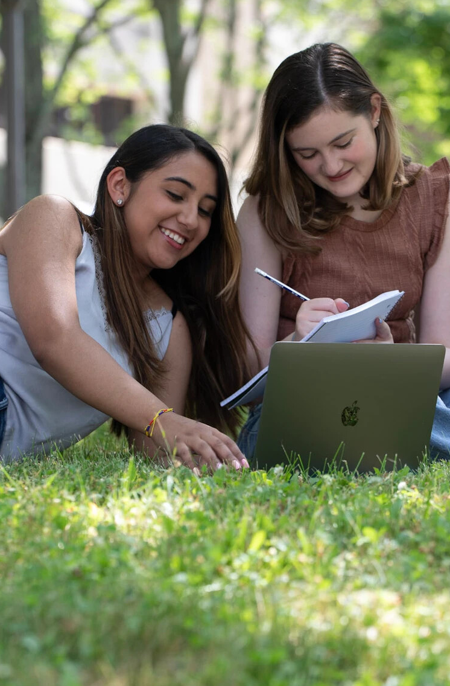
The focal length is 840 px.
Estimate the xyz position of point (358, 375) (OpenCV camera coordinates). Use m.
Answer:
(0.43, 0.10, 2.68)

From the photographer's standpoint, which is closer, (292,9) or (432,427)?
(432,427)

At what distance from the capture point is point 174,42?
507 inches

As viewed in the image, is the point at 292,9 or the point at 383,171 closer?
the point at 383,171

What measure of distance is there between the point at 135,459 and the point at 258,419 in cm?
66

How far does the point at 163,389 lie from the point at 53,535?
145 cm

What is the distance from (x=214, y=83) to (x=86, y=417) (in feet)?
63.8

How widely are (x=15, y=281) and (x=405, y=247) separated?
1.66 meters

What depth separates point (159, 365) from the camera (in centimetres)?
331

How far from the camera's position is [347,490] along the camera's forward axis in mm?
2473

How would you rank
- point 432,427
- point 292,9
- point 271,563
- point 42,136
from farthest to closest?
point 292,9 → point 42,136 → point 432,427 → point 271,563

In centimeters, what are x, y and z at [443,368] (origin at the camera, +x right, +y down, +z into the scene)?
(89, 10, 343)

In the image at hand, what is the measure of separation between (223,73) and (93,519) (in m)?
15.0

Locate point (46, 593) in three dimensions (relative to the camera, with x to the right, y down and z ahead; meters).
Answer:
(-0.35, 0.49, 1.63)

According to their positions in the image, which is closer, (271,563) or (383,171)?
(271,563)

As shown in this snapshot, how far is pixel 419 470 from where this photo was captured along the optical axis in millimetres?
2821

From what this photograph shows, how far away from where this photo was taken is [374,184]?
3649mm

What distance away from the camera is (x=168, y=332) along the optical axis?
3469 mm

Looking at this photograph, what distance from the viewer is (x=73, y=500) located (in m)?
2.23

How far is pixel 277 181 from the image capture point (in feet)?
11.7

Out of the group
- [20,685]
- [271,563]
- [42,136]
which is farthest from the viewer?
[42,136]

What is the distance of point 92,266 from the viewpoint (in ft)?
10.5

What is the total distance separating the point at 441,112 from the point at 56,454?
45.2 feet
